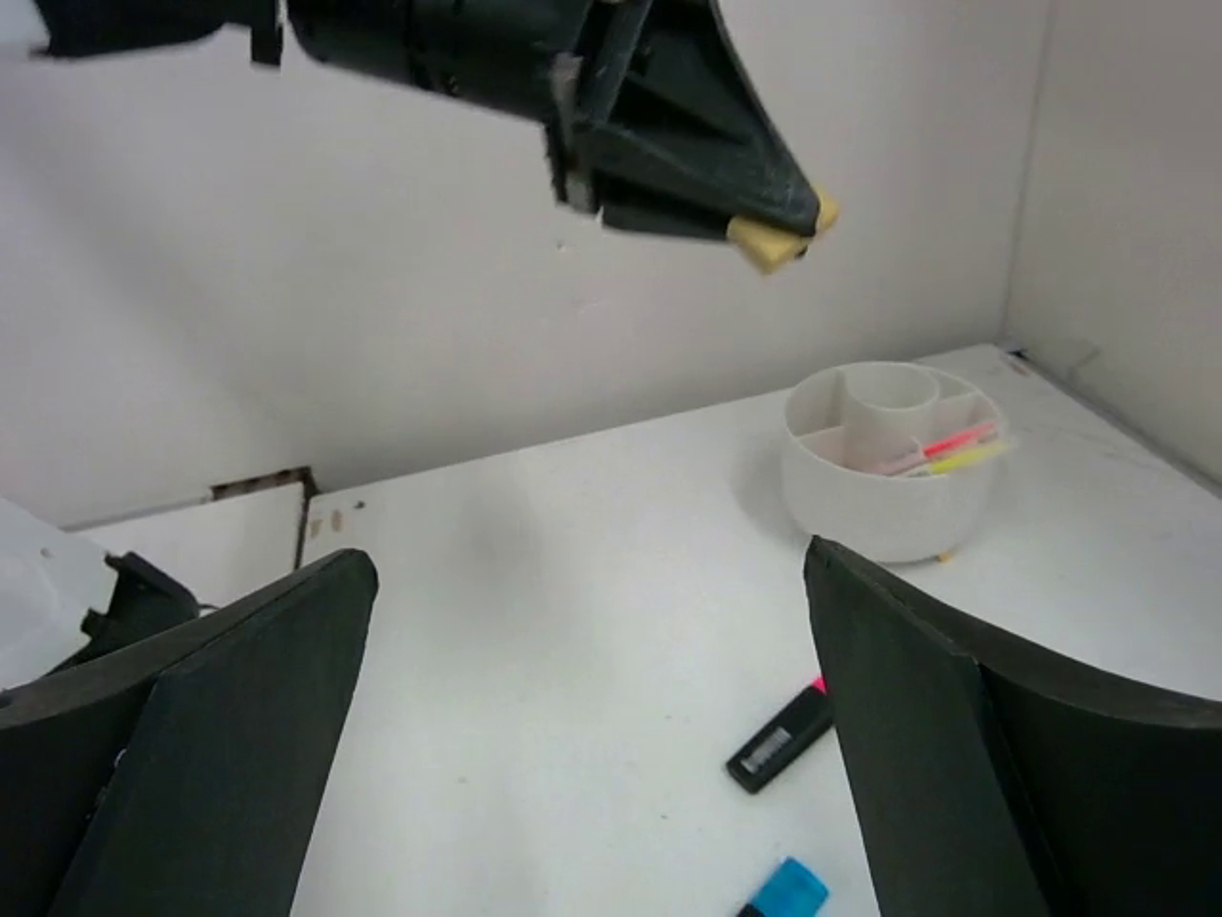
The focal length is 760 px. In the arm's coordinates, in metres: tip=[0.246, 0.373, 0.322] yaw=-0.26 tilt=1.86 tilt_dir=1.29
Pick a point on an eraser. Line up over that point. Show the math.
Eraser: at (783, 889)
Spot straight below the gripper: below the picture
Error right in the picture: about 0.064 m
Error up in the picture: about 0.076 m
Picture right, in the arm's axes = (cos(yaw), sin(yaw)) = (cos(-0.26), sin(-0.26)) = (0.966, -0.257)
Picture up, in the arm's axes = (-sin(yaw), cos(yaw)) = (0.257, 0.966)
Move = error right * picture right + error up * picture up = 0.064 * (0.966, -0.257) + 0.076 * (0.257, 0.966) = (0.081, 0.057) m
Target = tip + move = (0.246, 0.373) + (0.081, 0.057) = (0.327, 0.430) m
Distance to move = sqrt(0.081^2 + 0.057^2) = 0.099 m
Lined up before the move (within 0.02 m)? 0.099 >= 0.02, so no
